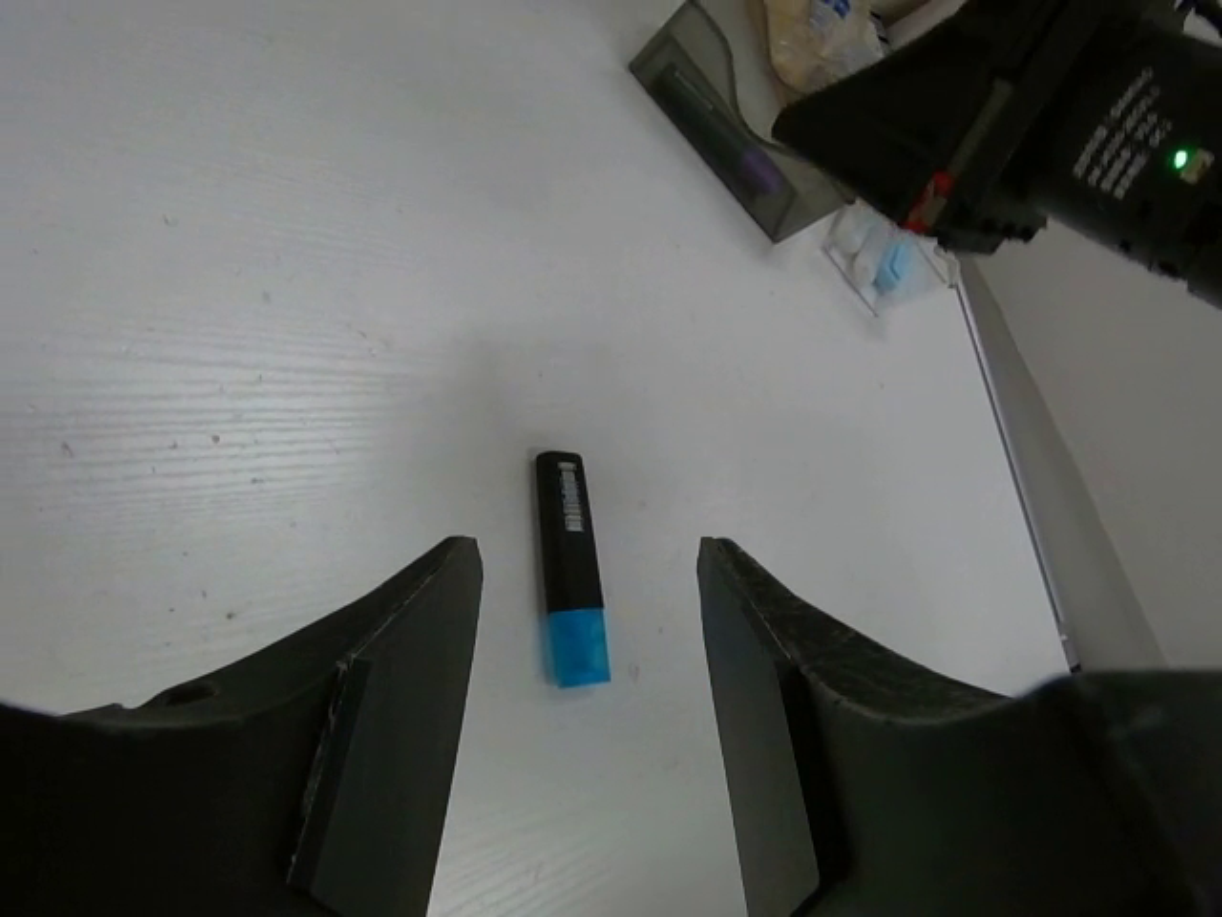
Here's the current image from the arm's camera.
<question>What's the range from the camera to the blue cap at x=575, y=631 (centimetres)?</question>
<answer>32.0 cm</answer>
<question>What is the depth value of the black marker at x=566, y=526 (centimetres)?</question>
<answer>33.2 cm</answer>
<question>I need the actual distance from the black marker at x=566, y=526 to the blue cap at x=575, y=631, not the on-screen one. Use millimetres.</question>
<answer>46 mm</answer>
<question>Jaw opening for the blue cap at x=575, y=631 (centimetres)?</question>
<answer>2.3 cm</answer>
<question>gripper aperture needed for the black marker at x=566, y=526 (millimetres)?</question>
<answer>24 mm</answer>
